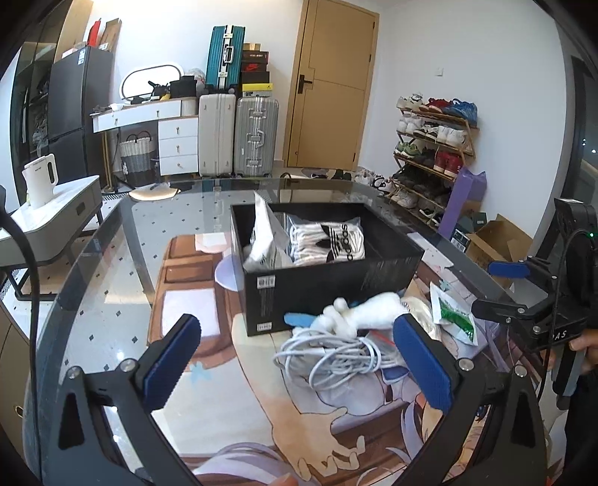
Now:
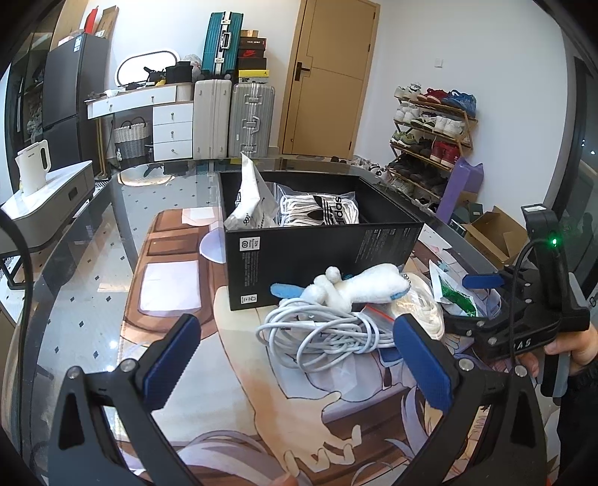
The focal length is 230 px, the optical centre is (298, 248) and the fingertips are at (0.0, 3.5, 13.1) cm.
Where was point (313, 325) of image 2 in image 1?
[323, 352]
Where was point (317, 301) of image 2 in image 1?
[326, 330]
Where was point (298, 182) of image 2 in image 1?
[306, 212]
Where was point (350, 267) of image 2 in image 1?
[355, 294]
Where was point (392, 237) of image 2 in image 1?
[394, 267]
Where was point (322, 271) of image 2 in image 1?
[330, 302]
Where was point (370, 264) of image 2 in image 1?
[374, 292]
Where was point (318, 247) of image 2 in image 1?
[326, 279]
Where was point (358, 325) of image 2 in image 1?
[362, 349]
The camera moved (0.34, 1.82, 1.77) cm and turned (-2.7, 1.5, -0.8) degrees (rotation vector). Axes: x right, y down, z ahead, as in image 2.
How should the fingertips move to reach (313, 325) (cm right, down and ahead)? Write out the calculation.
Same point in image 1: (323, 352)
Lens distortion: too large to triangulate
Depth ~ 13.2 cm
Right of the camera ~ 0.9 cm
Down from the camera ~ 4.6 cm
From the fingertips = (right, down, depth) - fingertips = (0.9, 4.6, 13.2) - (0.0, 3.5, 13.1) = (0.9, 1.1, 0.1) cm
Between the fingers? maybe
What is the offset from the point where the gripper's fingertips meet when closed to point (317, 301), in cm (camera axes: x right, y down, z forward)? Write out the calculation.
Same point in image 1: (326, 330)
Lens distortion: too large to triangulate
Depth ~ 15.0 cm
Right of the camera = (x - centre x) * depth / focal length = (317 - 298) * 15.0 / 230 = 1.2 cm
Down from the camera = (y - centre y) * depth / focal length = (301 - 248) * 15.0 / 230 = 3.5 cm
From the fingertips = (right, down, depth) - fingertips = (1.2, 3.5, 15.0) - (0.0, 3.5, 13.1) = (1.2, 0.0, 1.9) cm
Between the fingers? no
